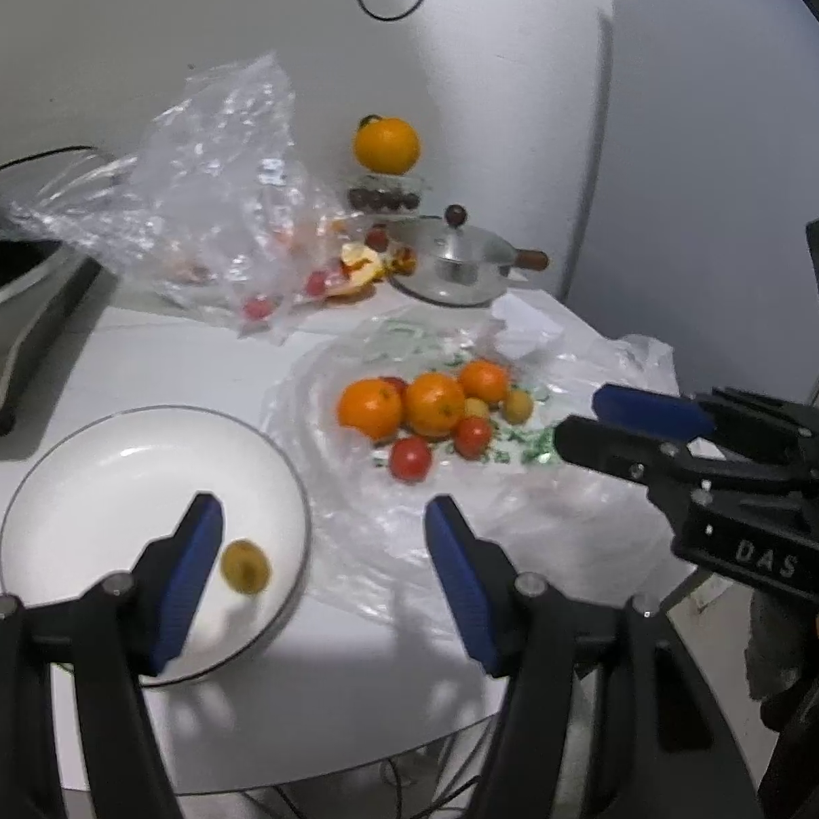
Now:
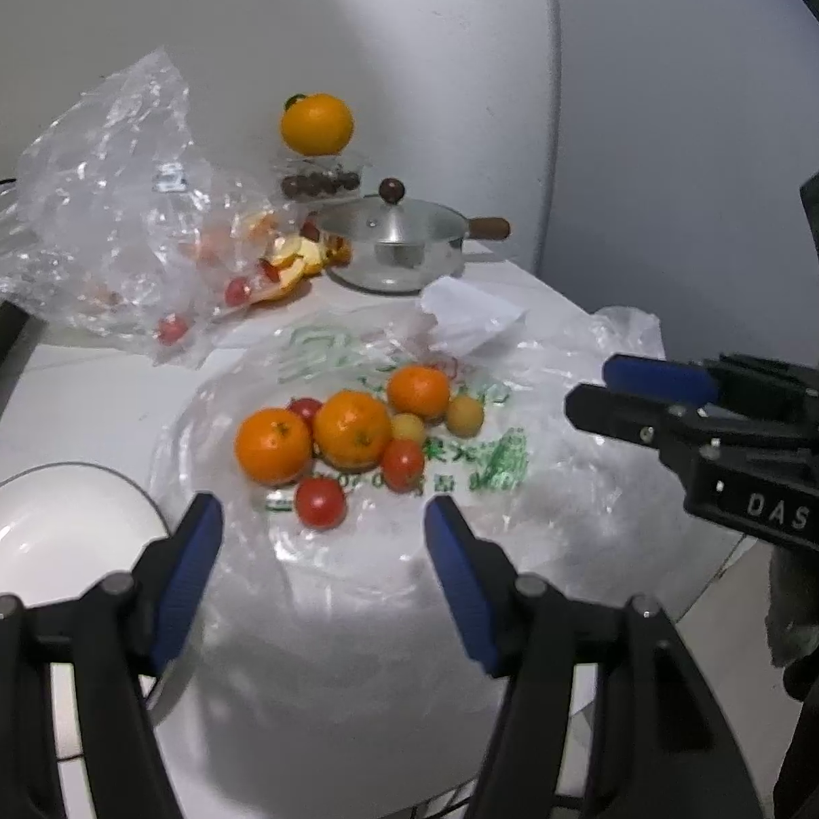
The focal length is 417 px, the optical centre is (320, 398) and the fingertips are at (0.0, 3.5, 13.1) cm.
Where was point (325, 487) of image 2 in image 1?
[416, 446]
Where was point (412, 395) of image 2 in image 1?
[480, 383]
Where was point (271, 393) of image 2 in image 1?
[360, 370]
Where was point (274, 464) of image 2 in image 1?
[375, 424]
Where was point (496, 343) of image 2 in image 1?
[541, 353]
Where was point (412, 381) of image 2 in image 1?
[481, 372]
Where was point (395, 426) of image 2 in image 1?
[467, 406]
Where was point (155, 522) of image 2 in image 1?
[280, 464]
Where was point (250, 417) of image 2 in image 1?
[353, 384]
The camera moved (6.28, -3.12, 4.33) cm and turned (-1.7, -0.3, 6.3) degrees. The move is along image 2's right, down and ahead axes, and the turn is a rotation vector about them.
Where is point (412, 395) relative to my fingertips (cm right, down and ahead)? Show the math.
In image 1: (480, 383)
Lens distortion: too large to triangulate
Depth by eye ≈ 25.2 cm
Right of the camera = (x − centre x) × depth / focal length = (412 − 320) × 25.2 / 417 = 5.6 cm
Down from the camera = (y − centre y) × depth / focal length = (395 − 398) × 25.2 / 417 = -0.2 cm
From the fingertips = (right, down, depth) − fingertips = (5.6, -0.2, 25.2) − (0.0, 3.5, 13.1) = (5.6, -3.7, 12.1) cm
Between the fingers? no
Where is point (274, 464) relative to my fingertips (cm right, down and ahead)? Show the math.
In image 1: (375, 424)
Lens distortion: small
Without the rotation = (375, 424) rotated by (1.7, 0.3, -6.3) degrees = (379, 405)
Disparity in x = 379 − 274 = 105 px
Pixels from centre = 379 − 320 = 59 px
Depth = (focal length × move right − pixels from centre × move ahead) / disparity = (417 × 6.28 − 59 × 4.33) / 105 = (2618.76 − 255.47) / 105 = 2363.29 / 105 = 22.5 cm
Right of the camera = (x − centre x) × depth / focal length = (274 − 320) × 22.5 / 417 = -2.5 cm
Down from the camera = (y − centre y) × depth / focal length = (464 − 398) × 22.5 / 417 = 3.6 cm
From the fingertips = (right, down, depth) − fingertips = (-2.5, 3.6, 22.5) − (0.0, 3.5, 13.1) = (-2.5, 0.1, 9.4) cm
Between the fingers? no
